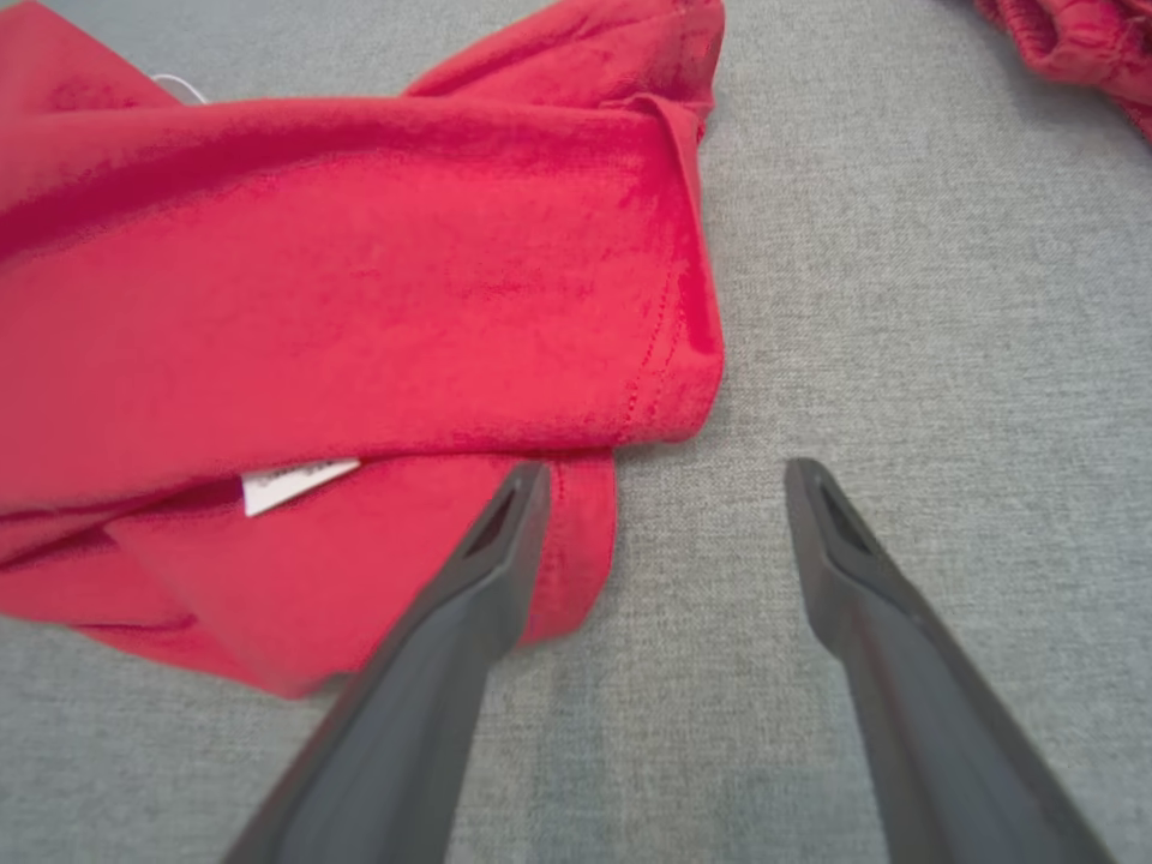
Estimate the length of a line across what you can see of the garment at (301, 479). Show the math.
Actual size ≈ 13.1 cm
Opposite edges: (301, 99), (301, 695)
Apparent size = 695 - 99 = 596 px
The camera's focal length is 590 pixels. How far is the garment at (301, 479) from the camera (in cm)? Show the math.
Depth = focal length × actual size / apparent size = 590 × 13.1 / 596 = 13.0 cm
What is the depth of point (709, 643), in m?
0.126
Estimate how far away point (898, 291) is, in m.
0.155
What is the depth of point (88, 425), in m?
0.124
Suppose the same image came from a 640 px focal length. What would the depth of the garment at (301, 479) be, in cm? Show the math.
Depth = focal length × actual size / apparent size = 640 × 13.1 / 596 = 14.1 cm
